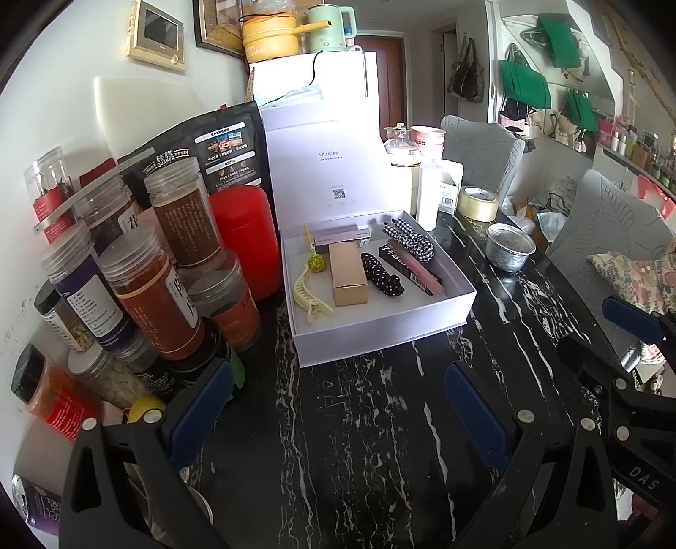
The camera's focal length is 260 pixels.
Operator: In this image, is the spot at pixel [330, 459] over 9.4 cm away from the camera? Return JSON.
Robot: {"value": true}
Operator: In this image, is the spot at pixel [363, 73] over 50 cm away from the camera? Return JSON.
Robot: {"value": true}
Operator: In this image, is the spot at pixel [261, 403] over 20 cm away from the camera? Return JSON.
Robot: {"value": true}
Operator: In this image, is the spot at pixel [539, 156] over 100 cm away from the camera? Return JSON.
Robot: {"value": true}
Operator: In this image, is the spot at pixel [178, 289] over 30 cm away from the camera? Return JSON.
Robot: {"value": false}
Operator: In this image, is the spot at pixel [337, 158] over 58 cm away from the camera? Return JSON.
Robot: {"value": false}
